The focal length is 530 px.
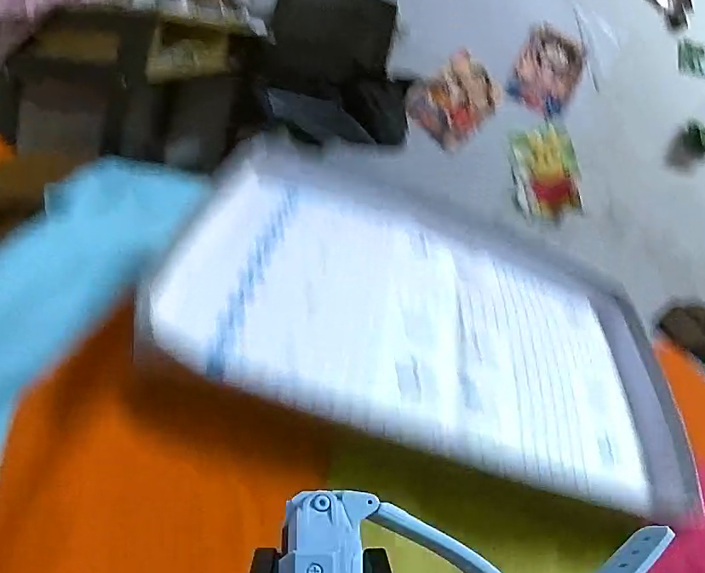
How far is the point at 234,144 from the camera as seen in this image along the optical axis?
2084 mm

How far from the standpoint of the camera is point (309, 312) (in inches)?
12.25

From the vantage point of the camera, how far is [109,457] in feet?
0.707

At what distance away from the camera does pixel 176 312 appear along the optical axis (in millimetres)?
273

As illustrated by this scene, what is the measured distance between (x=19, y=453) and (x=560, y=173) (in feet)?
7.164

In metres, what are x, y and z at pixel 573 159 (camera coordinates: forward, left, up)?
(2.029, -0.907, 0.576)

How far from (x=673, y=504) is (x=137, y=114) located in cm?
106.7

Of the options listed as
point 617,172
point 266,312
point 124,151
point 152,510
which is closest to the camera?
point 152,510

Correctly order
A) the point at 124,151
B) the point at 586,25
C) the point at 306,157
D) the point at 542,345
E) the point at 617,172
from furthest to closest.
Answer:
1. the point at 617,172
2. the point at 586,25
3. the point at 124,151
4. the point at 306,157
5. the point at 542,345

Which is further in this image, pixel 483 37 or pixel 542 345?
pixel 483 37

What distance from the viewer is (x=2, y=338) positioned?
0.928ft

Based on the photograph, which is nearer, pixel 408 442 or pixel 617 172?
pixel 408 442

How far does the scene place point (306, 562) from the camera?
0.097 meters

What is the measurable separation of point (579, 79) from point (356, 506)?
2205 millimetres

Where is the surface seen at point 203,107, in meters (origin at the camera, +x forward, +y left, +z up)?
(2.018, 0.579, 0.763)

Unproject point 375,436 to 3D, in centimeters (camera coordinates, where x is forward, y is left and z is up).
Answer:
(22.8, -1.0, -6.7)

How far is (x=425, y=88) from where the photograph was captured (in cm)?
197.0

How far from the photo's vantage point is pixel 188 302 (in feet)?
0.933

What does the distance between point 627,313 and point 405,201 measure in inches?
8.52

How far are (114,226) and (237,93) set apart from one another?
53.74 inches

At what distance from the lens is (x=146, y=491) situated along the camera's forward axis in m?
0.211

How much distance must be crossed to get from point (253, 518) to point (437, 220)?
295 millimetres

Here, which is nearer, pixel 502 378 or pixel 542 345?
pixel 502 378
